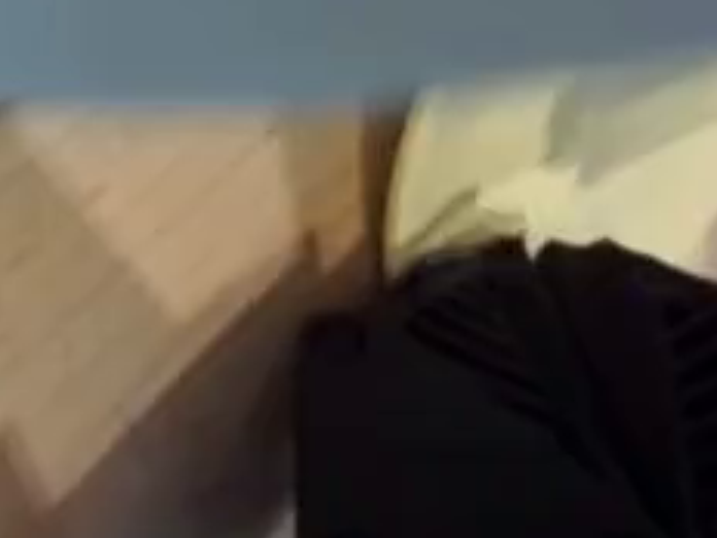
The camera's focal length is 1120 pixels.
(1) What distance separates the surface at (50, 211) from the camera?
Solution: About 4.4 in from the camera.
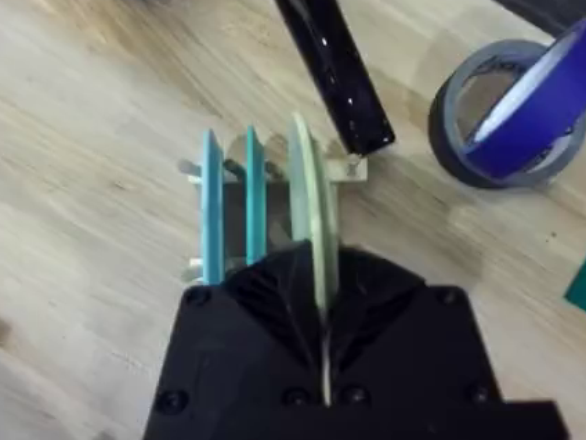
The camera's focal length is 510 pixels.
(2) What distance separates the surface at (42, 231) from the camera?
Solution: About 14.9 in from the camera.
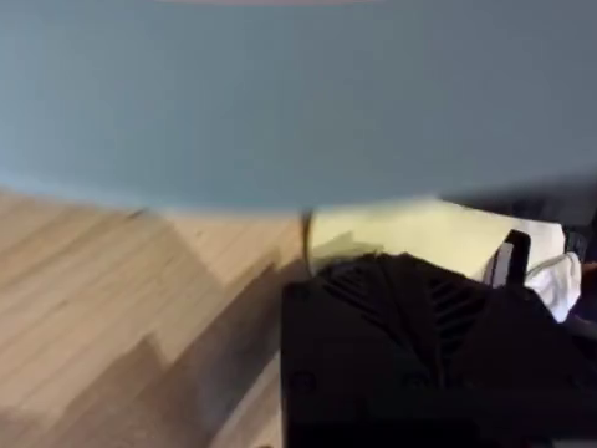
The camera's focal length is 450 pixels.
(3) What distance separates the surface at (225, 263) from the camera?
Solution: About 5.3 in from the camera.
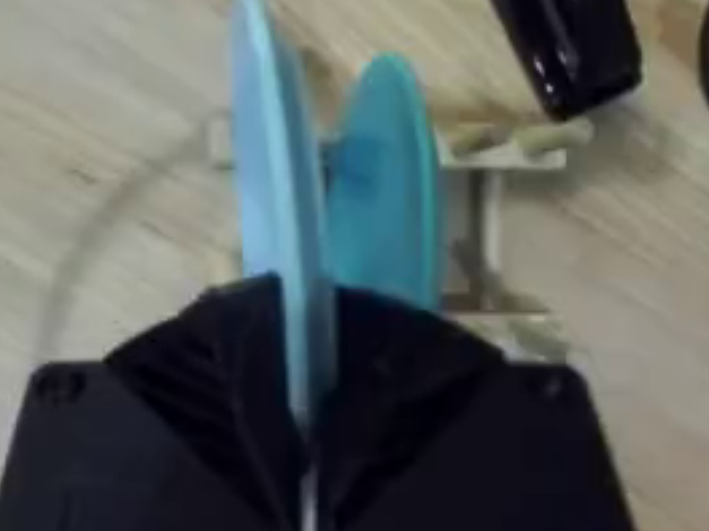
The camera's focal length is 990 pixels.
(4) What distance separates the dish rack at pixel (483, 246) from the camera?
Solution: About 14.1 in from the camera.
